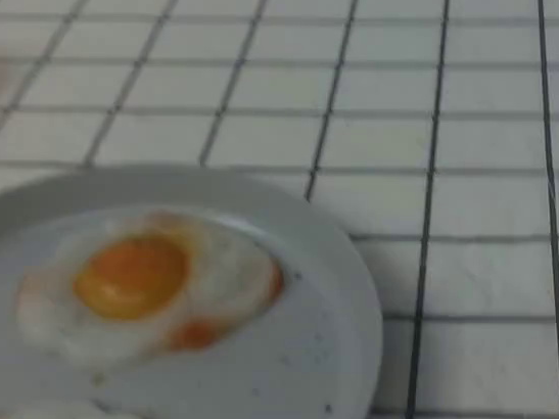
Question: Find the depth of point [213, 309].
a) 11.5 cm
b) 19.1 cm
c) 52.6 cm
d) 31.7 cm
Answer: d

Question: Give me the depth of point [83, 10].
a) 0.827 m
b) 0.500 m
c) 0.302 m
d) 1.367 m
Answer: b

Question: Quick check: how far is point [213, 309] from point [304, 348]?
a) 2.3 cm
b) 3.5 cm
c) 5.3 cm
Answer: b

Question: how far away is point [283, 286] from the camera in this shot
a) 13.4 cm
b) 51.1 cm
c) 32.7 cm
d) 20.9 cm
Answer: c

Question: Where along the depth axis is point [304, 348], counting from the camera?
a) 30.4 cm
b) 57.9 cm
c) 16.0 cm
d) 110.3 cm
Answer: a

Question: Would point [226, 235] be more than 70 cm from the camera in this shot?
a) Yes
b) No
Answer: b

